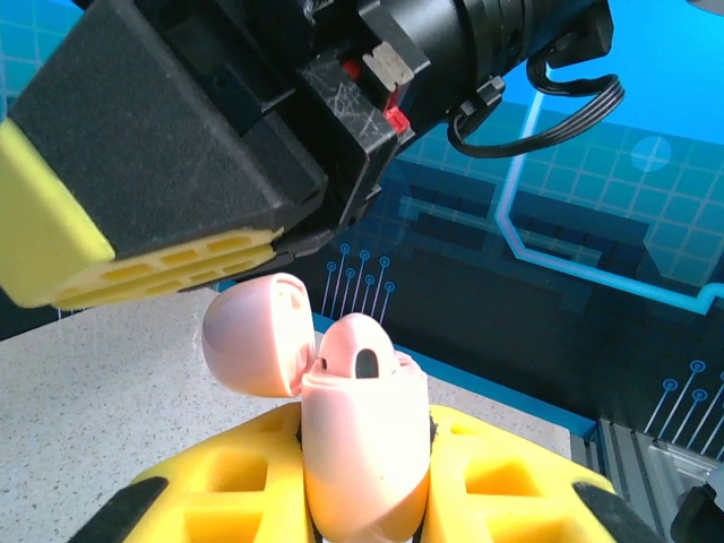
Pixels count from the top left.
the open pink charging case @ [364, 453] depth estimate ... 0.06 m
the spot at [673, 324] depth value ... 0.59 m
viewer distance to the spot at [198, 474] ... 0.06 m
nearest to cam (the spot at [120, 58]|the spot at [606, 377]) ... the spot at [120, 58]
